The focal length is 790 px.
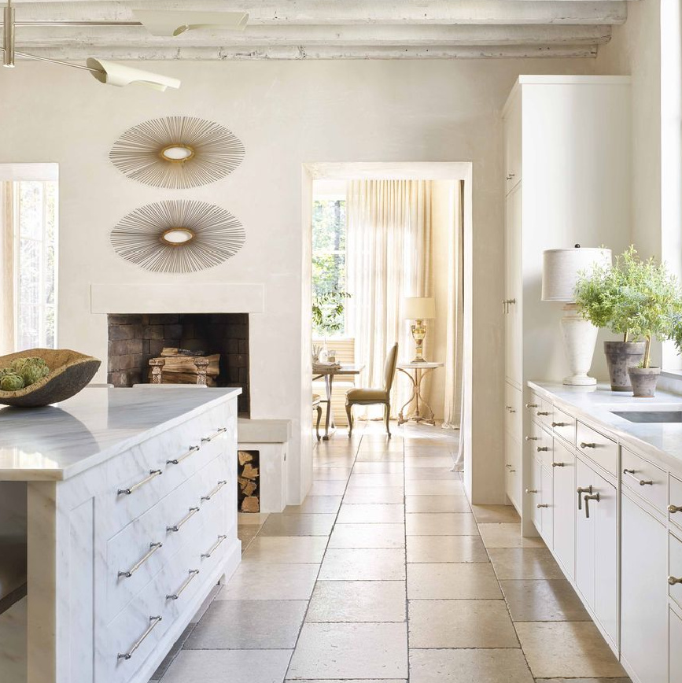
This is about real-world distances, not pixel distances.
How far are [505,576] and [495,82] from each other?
10.3 ft

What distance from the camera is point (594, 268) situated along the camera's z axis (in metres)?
3.79

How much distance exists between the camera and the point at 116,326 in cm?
540

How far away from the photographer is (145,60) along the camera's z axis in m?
5.23

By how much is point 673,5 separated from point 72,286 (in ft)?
12.9

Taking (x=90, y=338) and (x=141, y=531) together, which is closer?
(x=141, y=531)

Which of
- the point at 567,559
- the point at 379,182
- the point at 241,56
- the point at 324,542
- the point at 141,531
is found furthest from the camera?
the point at 379,182

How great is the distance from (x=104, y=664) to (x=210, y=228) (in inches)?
138

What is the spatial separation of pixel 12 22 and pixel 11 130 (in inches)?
113

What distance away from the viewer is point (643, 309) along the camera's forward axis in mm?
3421

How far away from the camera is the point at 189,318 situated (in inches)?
236

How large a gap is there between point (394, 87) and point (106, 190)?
2023 millimetres

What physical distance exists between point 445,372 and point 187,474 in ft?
20.1

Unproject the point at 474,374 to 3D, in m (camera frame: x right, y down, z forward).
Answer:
(0.88, 0.21, 5.16)

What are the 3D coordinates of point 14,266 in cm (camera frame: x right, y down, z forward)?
(-318, -73, 773)

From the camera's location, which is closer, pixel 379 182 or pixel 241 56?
pixel 241 56

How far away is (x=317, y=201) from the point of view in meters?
9.28

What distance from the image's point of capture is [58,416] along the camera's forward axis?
2.70 meters

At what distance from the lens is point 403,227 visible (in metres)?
8.91

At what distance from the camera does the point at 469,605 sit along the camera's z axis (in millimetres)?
3365

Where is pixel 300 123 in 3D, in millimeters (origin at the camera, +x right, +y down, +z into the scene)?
(-270, -1443, 5199)

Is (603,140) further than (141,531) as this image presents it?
Yes

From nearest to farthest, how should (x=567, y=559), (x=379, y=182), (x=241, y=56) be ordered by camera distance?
(x=567, y=559)
(x=241, y=56)
(x=379, y=182)
